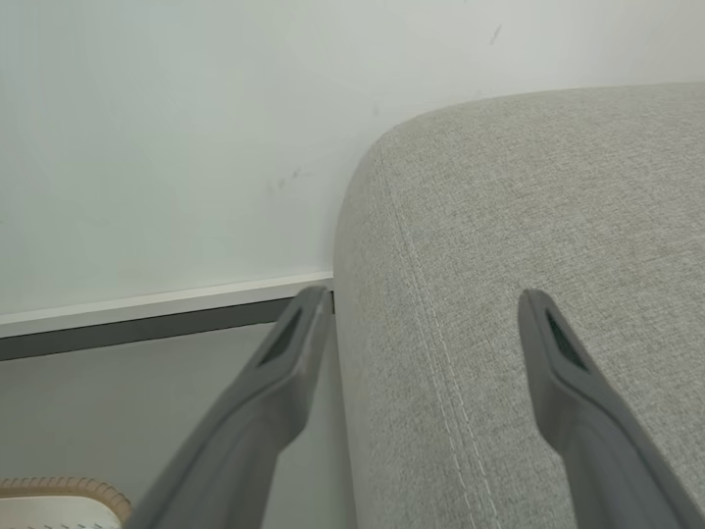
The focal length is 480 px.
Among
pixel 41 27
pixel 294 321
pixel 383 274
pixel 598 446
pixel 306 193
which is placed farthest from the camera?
pixel 306 193

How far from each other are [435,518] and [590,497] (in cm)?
11.7

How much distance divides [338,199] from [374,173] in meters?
0.23

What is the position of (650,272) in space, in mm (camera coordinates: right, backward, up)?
(125, -184, -3)

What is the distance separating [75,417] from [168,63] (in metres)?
0.40

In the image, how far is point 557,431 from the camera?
7.8 cm

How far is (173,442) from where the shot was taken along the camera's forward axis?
543 mm

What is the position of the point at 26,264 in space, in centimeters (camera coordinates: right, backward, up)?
(-35.5, -57.7, -0.1)

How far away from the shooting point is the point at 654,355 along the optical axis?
0.16 meters

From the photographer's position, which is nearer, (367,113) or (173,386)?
(367,113)

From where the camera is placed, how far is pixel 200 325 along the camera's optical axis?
654mm

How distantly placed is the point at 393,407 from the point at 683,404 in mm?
117

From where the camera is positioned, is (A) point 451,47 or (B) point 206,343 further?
(B) point 206,343

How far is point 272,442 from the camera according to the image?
0.08 m

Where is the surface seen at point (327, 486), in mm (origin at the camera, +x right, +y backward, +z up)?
(-25, -492, -227)

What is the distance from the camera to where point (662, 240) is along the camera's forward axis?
19.5 cm

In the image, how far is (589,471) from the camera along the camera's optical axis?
0.07 meters

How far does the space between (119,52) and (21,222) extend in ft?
0.72

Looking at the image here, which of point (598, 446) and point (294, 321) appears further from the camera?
point (294, 321)

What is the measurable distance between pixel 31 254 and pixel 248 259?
22.3 cm

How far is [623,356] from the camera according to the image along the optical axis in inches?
6.34

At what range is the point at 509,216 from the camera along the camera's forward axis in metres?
0.24

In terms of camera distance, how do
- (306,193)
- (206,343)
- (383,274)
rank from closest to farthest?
(383,274)
(306,193)
(206,343)
